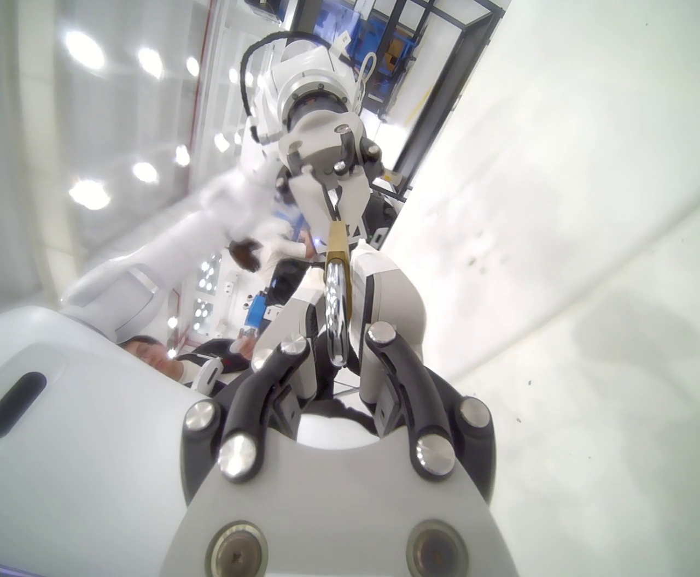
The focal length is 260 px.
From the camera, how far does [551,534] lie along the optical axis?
0.466 feet

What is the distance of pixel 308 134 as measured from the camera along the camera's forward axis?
0.220m

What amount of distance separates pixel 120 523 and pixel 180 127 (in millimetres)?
5202

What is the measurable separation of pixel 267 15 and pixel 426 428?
16.807 ft

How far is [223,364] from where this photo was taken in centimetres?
111.4

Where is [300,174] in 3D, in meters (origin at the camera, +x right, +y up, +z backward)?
(-0.034, 0.076, -0.194)

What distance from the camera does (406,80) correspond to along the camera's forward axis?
303.8 cm

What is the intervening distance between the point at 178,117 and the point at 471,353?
17.087 ft

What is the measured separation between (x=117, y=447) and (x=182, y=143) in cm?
521.6

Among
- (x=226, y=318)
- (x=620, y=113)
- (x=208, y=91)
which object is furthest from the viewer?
(x=226, y=318)

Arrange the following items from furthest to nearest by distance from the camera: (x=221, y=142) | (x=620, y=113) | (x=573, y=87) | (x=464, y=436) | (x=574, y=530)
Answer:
(x=221, y=142) > (x=573, y=87) > (x=620, y=113) > (x=574, y=530) > (x=464, y=436)

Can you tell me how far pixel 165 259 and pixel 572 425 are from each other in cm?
53.1

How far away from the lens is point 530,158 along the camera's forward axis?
0.879ft

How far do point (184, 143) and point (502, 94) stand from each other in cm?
522.5

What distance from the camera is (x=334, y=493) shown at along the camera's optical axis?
0.173ft

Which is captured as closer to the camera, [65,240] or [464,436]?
[464,436]

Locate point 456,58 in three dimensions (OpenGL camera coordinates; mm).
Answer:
(519, 1024, -1174)

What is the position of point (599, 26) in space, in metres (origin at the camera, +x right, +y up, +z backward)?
(0.249, 0.245, -0.220)

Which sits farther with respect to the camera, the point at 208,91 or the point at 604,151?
the point at 208,91

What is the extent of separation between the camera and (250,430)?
6.2 cm

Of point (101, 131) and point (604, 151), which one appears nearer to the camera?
point (604, 151)

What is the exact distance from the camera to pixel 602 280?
16.9cm

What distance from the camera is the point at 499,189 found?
302mm
